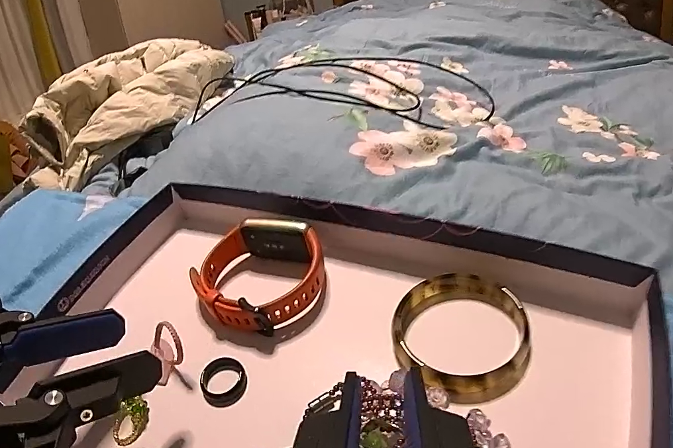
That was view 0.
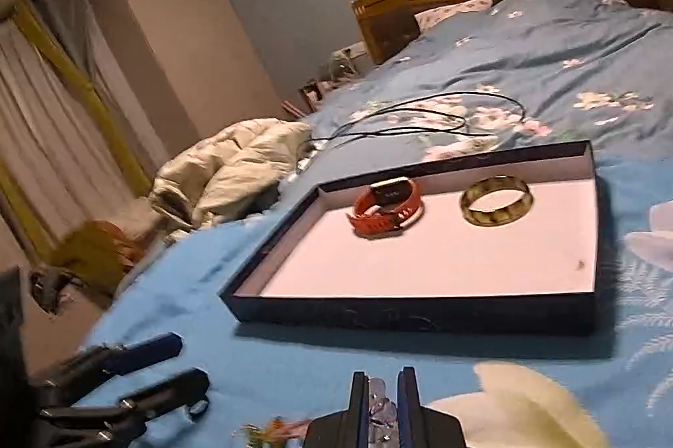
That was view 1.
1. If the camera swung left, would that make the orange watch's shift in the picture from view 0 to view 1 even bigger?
yes
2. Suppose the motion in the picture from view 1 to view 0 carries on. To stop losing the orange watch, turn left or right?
left
